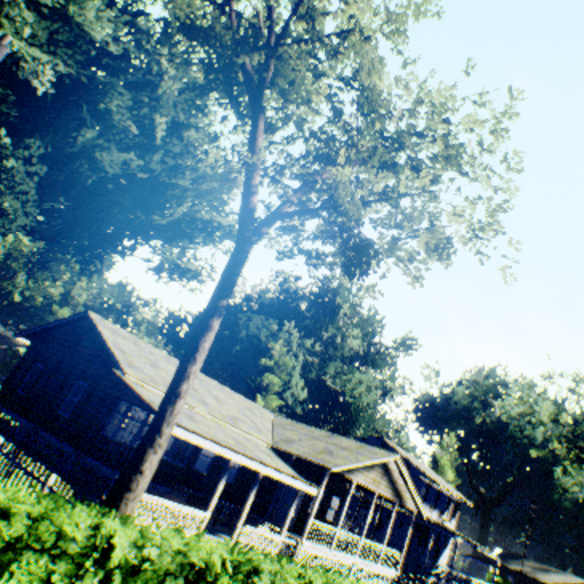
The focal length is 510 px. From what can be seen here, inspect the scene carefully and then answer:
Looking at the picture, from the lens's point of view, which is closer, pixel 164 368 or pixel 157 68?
pixel 164 368

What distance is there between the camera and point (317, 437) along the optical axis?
32.7m

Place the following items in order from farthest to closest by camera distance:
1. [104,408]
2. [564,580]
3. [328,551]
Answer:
[564,580]
[328,551]
[104,408]

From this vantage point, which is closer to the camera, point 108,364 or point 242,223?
point 242,223

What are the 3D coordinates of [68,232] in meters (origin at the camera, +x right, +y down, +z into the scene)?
(-21.81, -6.28, 53.66)

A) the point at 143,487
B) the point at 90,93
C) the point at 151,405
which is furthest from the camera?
the point at 90,93

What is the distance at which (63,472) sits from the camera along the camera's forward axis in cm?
2339

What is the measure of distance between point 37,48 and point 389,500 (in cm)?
3929

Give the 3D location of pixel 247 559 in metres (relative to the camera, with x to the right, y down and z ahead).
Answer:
(-0.70, 4.66, 9.97)

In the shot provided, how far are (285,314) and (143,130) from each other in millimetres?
30570

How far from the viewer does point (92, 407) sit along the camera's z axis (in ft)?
80.6

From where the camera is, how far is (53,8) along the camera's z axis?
136 feet

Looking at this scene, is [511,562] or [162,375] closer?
[162,375]

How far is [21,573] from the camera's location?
23.7ft

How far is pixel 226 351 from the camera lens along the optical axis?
65521 millimetres

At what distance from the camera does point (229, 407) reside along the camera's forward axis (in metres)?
30.7

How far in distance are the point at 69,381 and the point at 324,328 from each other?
147 feet

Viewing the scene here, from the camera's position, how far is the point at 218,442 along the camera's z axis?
22057 millimetres

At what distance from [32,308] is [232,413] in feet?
213

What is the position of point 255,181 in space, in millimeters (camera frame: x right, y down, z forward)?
(-1036, -3377, 15323)

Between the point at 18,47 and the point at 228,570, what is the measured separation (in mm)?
38061

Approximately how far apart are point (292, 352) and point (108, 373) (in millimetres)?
38628

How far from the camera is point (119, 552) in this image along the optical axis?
318 inches
